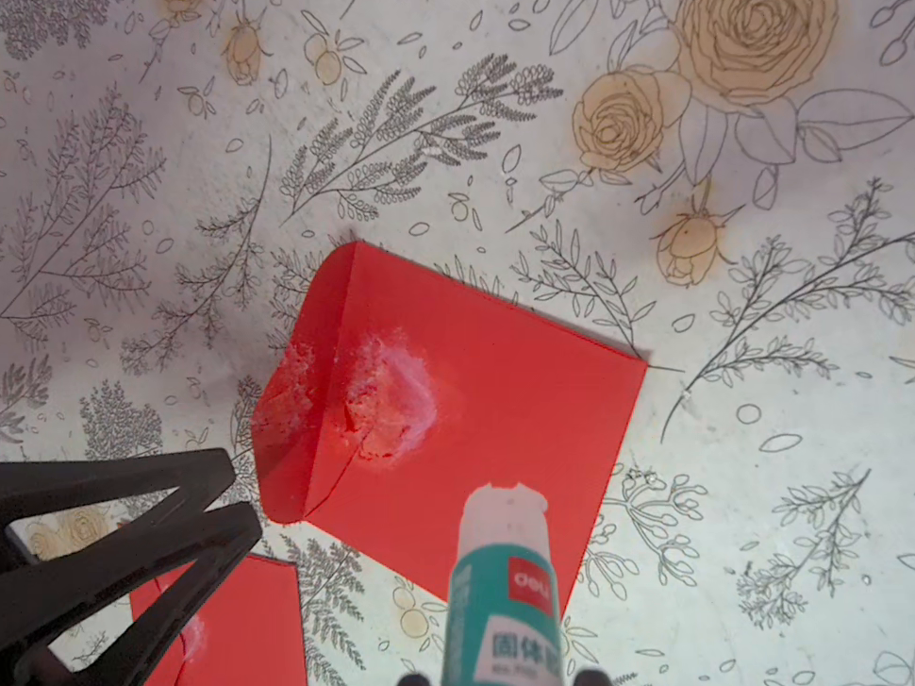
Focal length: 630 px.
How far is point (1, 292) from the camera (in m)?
0.30
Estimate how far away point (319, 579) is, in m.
0.25
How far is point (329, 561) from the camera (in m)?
0.25
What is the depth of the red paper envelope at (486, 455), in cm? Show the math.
True size ≈ 12.0 cm
Opposite edges: (279, 368), (601, 503)
Size in pixels = √((601 − 279)² + (503 − 368)²) = 349 px
Depth = focal length × true size / size in pixels = 630 × 12.0 / 349 = 21.7 cm
